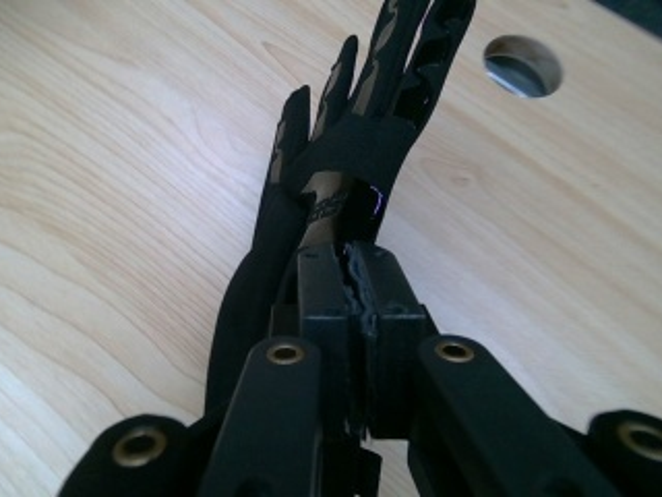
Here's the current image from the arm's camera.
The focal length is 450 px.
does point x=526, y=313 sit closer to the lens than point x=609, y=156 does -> Yep.
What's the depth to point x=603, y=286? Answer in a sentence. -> The range from the camera to point x=603, y=286 is 23 centimeters.
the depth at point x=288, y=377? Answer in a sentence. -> The z-distance from the camera to point x=288, y=377 is 6 centimeters.
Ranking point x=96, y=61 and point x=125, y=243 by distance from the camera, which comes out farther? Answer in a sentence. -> Ranking point x=96, y=61 and point x=125, y=243 by depth, the farther comes out as point x=96, y=61.
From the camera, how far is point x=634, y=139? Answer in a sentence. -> From where the picture was taken, point x=634, y=139 is about 27 centimeters away.
